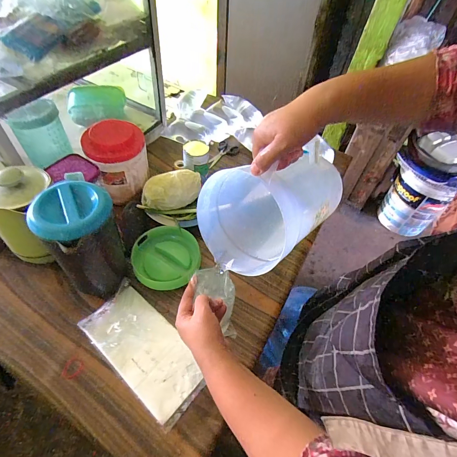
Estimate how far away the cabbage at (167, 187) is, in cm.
73.5
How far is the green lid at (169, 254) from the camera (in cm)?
66.1
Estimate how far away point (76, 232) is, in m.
0.497
